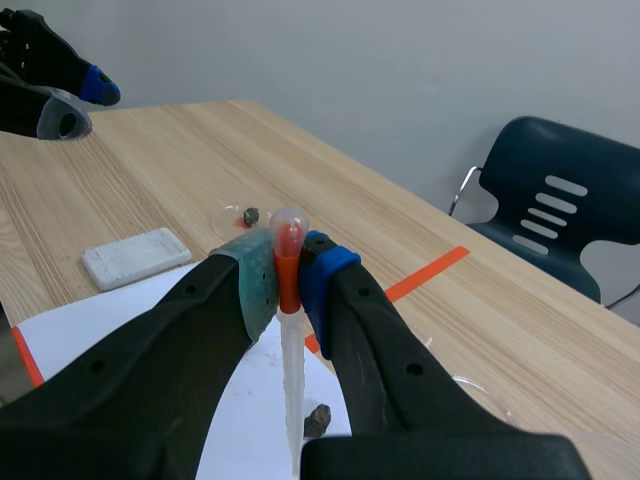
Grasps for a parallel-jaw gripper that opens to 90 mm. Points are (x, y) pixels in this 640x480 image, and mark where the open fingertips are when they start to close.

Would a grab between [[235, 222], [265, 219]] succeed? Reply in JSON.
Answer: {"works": true}

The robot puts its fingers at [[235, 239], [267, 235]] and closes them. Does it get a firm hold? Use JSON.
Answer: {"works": false, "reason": "misses"}

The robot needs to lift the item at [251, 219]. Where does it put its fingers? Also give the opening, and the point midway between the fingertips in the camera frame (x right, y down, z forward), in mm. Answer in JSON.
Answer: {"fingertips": [[236, 222], [264, 221]], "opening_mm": 38, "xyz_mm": [-105, -22, 544]}

